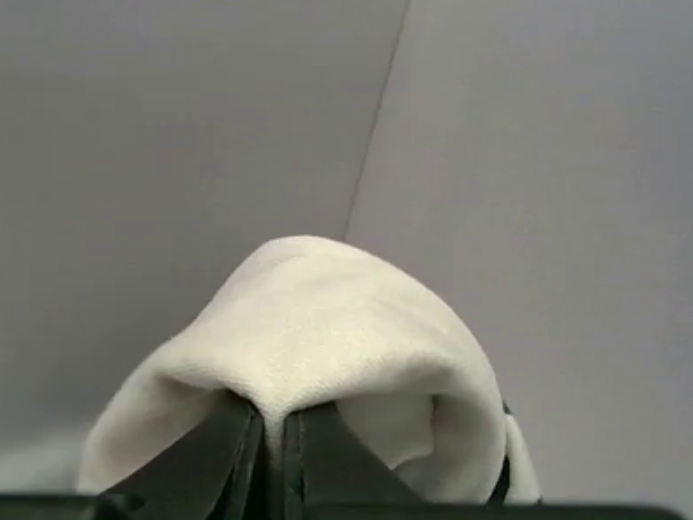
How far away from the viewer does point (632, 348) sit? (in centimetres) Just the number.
27.2
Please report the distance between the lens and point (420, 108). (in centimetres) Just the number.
36.6
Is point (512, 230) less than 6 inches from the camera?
nope
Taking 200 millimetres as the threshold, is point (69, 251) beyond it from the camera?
yep
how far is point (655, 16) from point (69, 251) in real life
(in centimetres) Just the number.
28.2
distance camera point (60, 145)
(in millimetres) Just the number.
313
